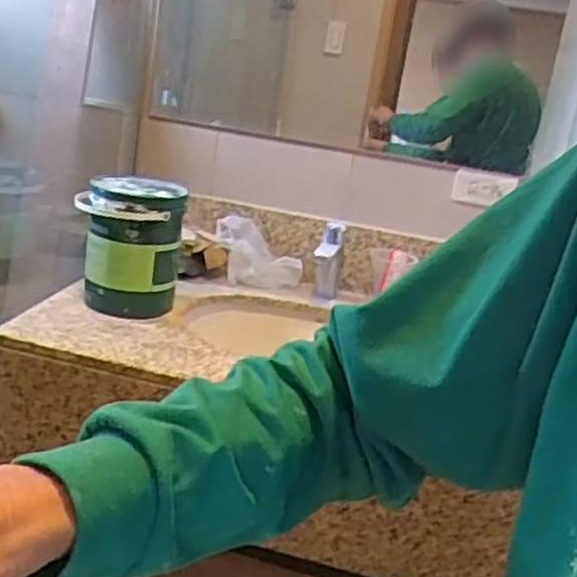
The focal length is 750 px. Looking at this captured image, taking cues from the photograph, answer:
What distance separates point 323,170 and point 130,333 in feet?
2.323

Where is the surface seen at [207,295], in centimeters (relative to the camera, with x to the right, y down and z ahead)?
(-16.9, 1.5, 156.1)

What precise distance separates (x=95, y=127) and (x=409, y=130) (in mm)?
1344

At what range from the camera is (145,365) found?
1.205 m

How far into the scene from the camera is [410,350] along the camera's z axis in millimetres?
383

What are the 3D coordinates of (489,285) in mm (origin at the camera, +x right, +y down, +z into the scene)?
(95, -2, 358)

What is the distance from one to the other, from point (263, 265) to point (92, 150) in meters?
0.536

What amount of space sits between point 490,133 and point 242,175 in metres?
1.383

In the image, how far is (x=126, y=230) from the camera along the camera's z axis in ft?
4.354

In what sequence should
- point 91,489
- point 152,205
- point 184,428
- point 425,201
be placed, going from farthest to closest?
point 425,201 > point 152,205 > point 184,428 > point 91,489

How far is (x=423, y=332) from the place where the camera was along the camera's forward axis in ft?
1.260

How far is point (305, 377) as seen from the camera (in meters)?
0.414

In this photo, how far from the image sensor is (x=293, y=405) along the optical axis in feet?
1.339

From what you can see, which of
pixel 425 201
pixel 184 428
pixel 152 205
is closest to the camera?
pixel 184 428

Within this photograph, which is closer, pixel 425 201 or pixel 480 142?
pixel 425 201

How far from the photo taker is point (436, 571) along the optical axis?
115.5cm

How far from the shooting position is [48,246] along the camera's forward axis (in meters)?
1.646

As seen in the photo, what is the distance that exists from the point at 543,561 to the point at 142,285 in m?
1.127

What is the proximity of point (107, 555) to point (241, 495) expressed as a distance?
0.236 feet

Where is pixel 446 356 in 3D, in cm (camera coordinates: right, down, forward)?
(7.6, 3.3, 36.4)

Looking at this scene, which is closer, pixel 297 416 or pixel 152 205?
pixel 297 416

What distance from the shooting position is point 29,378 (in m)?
1.214

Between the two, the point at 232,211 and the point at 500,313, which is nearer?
the point at 500,313
